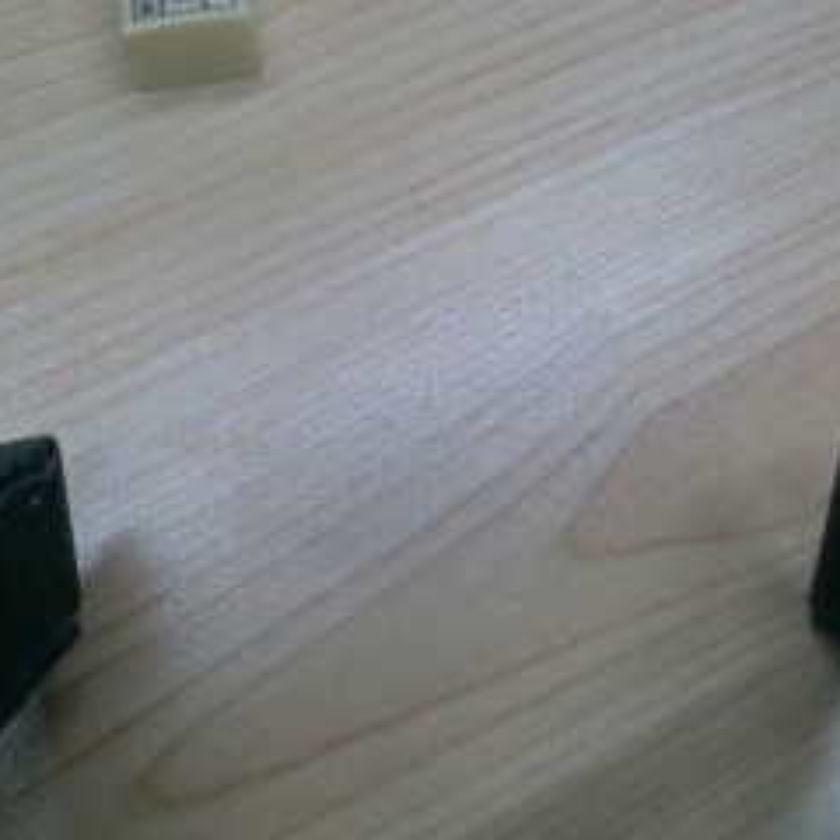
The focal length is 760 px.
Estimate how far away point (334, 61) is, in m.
0.14
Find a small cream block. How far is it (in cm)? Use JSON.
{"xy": [190, 40], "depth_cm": 13.0}
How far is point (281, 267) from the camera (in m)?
0.12
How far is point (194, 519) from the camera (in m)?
0.10
